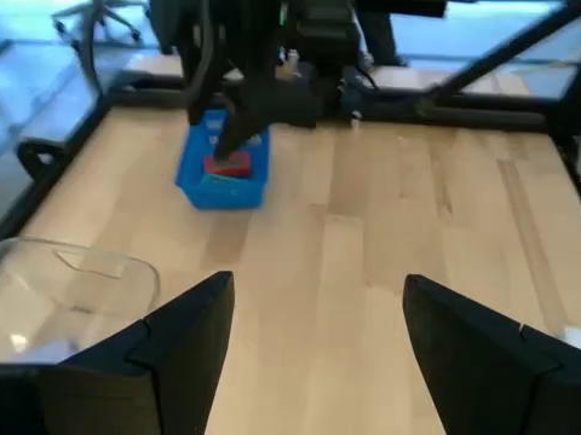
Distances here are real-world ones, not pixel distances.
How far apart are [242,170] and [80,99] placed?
6.947 feet

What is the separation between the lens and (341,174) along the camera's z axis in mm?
554

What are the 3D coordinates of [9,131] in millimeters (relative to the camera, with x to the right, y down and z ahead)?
(-1499, -461, 2033)

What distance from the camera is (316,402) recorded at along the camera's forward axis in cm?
35.5

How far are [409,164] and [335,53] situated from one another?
188 mm

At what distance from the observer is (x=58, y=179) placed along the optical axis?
21.66 inches

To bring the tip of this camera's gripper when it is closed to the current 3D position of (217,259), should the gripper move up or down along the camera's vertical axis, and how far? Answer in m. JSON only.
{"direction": "down", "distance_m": 0.029}

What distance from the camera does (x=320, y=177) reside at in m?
0.551

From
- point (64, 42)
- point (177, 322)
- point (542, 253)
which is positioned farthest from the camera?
point (64, 42)

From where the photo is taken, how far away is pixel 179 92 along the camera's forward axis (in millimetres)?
668

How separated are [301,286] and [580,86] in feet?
1.583

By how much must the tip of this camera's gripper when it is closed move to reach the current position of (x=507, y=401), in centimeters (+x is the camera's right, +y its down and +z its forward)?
(2.8, 1.0, -4.5)

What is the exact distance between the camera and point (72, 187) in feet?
1.773

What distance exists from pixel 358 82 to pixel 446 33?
7.271ft

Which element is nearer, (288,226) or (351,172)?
(288,226)

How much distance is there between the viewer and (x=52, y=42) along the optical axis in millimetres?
2677

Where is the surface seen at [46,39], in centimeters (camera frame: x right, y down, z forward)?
(-171.7, -125.6, 269.9)

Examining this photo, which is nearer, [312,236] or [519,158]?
[312,236]

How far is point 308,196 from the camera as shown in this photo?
526mm

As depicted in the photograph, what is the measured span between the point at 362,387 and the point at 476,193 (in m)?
0.308

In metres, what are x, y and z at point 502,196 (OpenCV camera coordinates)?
(0.281, -0.028, 0.524)

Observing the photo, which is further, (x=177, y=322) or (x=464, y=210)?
(x=464, y=210)

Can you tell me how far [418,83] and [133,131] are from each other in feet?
1.631

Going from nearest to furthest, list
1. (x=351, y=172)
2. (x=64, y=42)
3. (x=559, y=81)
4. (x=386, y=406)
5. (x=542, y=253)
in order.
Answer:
(x=386, y=406) → (x=542, y=253) → (x=351, y=172) → (x=559, y=81) → (x=64, y=42)

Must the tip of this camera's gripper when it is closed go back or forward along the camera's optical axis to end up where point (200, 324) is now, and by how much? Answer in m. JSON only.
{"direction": "back", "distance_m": 0.034}

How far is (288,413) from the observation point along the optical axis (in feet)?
1.143

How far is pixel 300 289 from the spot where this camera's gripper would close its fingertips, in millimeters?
329
